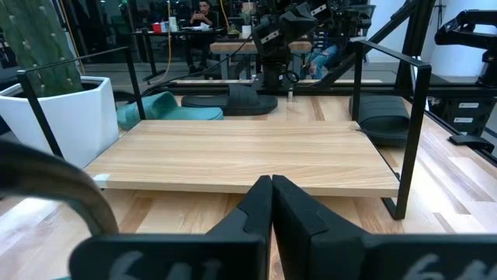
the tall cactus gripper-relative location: 29.2 cm to the left; 7.7 cm up; 25.6 cm forward
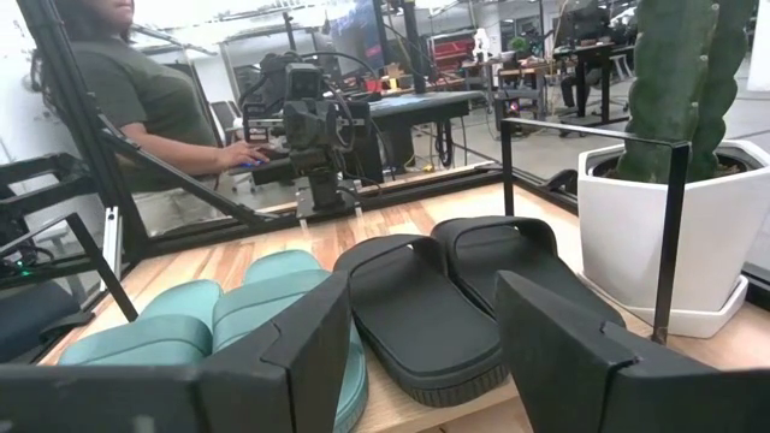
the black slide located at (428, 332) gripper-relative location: 1.7 cm to the right; 9.9 cm down; 11.2 cm forward
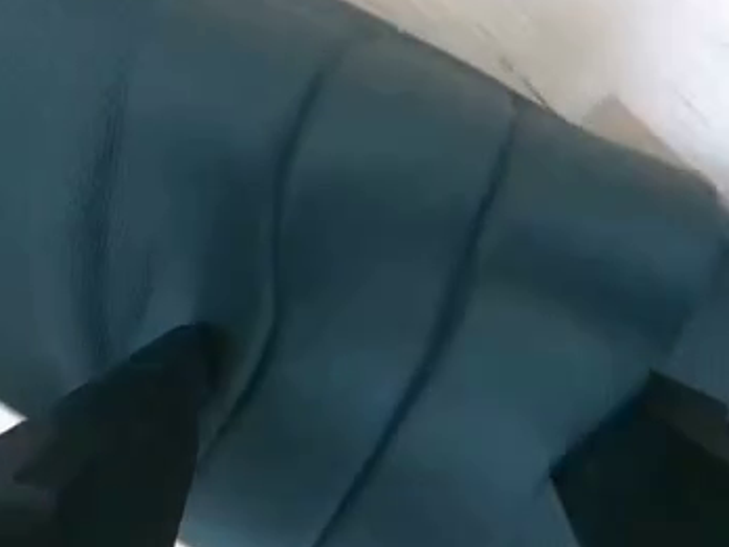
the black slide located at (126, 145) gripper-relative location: 3.8 cm to the left; 3.1 cm up; 1.1 cm forward
